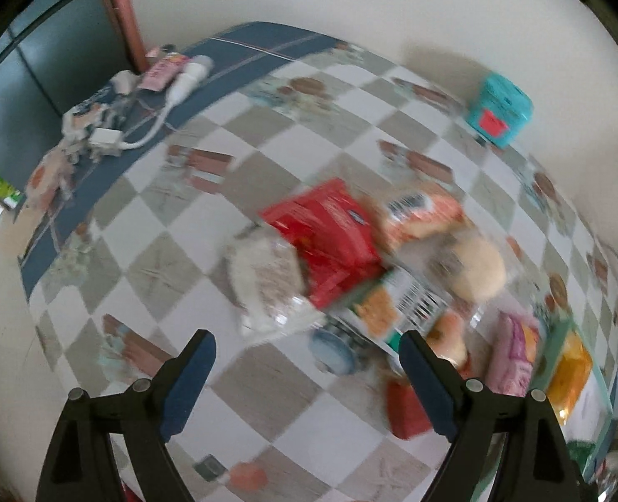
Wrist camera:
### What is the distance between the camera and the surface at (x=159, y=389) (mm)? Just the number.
63

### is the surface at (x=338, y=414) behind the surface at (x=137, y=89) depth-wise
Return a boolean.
false

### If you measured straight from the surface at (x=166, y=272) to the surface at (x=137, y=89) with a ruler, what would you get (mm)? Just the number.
352

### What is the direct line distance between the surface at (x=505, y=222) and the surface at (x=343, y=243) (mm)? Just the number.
219

